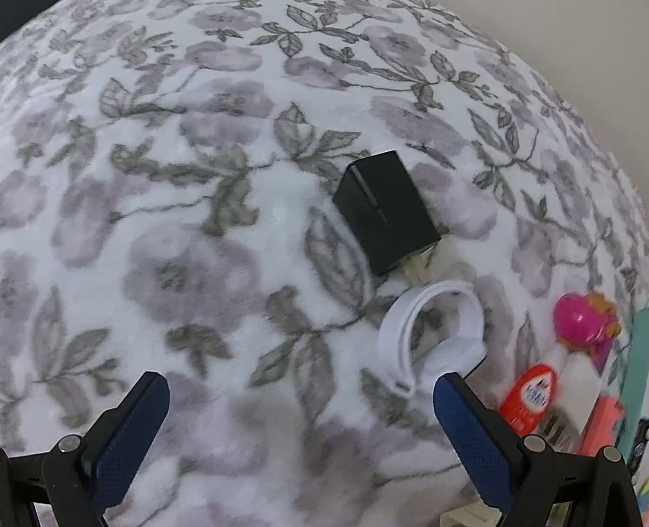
Quick check: how far is the black charger near (385, 212) from the white-strap watch near (427, 336) (centimetres)? Round it. Reply in plain English.
=> approx 7 centimeters
depth from camera for the black charger near (385, 212)
(Unit: centimetres) Round it. Reply in plain English.
=> Its depth is about 14 centimeters.
Is the spot at pixel (101, 347) nearer to the camera than the spot at pixel (90, 146), or the other way round? Reply in plain English.
=> Going with the spot at pixel (101, 347).
ok so the spot at pixel (35, 307) and the spot at pixel (553, 412), which one is further away from the camera in this shot
Reply in plain English.
=> That would be the spot at pixel (553, 412).
The white-strap watch near (427, 336) is how far from the camera (centimetres)? Round it. Reply in plain English.
=> Close to 17 centimeters.
Please tell me the depth of the spot at pixel (227, 479) as seen from the camera. (Unit: centimetres) Round it. Reply in plain English.
=> The spot at pixel (227, 479) sits about 13 centimeters away.
